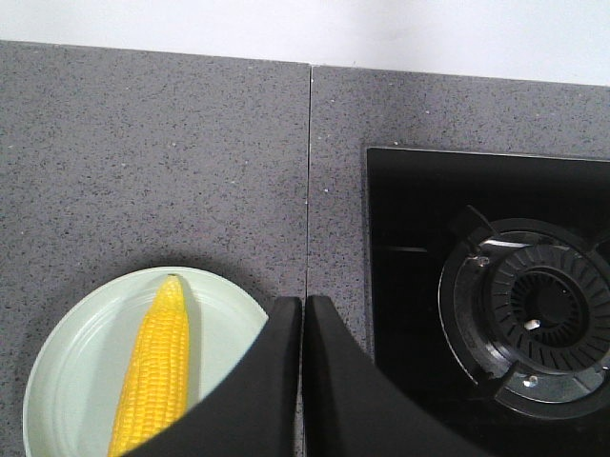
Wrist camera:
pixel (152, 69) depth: 50.0 centimetres
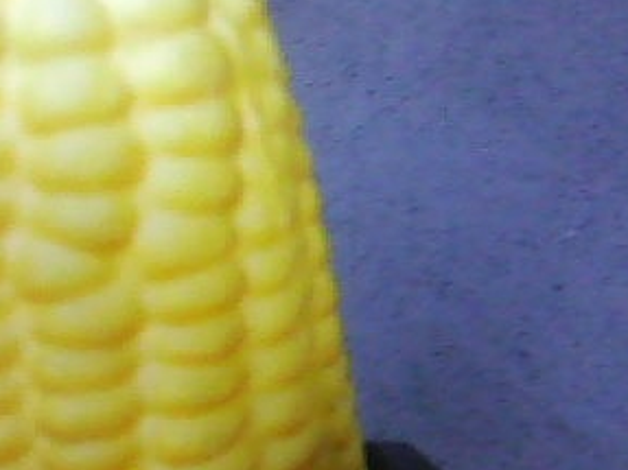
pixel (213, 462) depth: 8.6 centimetres
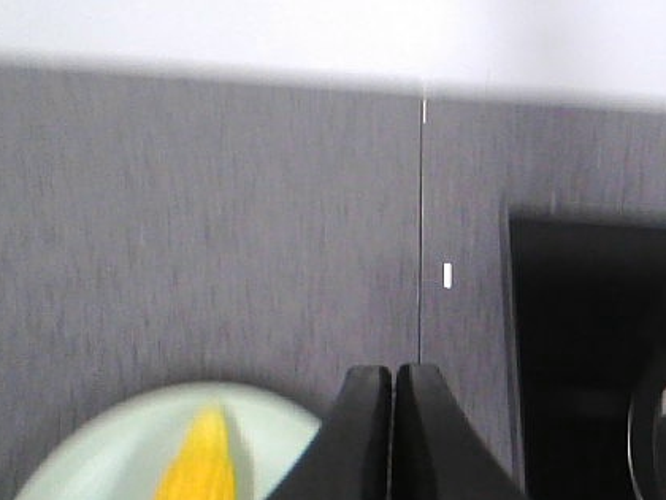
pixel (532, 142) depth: 55.7 centimetres
